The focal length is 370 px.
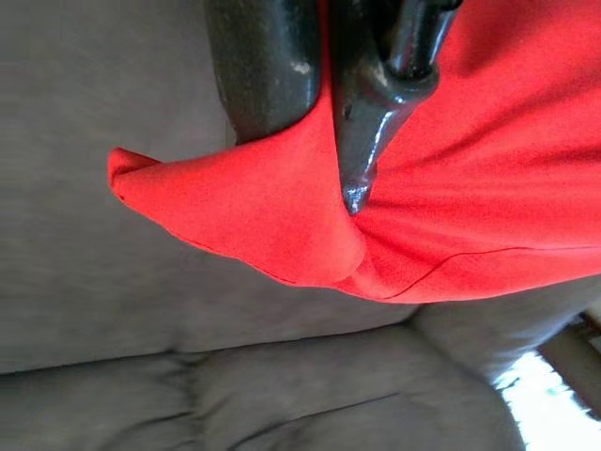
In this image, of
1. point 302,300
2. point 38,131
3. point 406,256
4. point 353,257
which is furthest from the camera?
point 302,300

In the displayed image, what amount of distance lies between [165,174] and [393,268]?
0.267 feet

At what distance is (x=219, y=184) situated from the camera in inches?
2.45

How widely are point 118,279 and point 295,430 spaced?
374mm

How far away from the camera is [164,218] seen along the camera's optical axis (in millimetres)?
70

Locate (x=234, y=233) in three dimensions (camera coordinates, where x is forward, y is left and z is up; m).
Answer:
(0.071, 0.013, -0.002)

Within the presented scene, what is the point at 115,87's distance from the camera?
0.308 m

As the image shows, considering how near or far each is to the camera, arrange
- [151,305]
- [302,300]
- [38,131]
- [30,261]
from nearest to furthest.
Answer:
[38,131], [30,261], [151,305], [302,300]

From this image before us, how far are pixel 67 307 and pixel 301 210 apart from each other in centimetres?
46.7

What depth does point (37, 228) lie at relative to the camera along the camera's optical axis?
1.146ft

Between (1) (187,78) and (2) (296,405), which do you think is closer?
(1) (187,78)

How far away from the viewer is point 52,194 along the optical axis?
333 mm

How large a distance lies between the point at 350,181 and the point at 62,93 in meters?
0.314

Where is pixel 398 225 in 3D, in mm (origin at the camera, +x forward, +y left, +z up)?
(110, -28, 0)

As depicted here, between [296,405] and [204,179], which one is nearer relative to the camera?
[204,179]

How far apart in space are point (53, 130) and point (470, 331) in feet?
2.737

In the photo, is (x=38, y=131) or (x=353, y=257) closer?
(x=353, y=257)

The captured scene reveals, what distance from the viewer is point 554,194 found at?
12.3 cm

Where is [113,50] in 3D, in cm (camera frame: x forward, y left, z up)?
(29.6, 15.2, 13.9)

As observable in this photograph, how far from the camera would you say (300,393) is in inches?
24.81

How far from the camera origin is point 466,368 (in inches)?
33.85

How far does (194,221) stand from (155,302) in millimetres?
464

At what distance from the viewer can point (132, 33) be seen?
29.8 centimetres
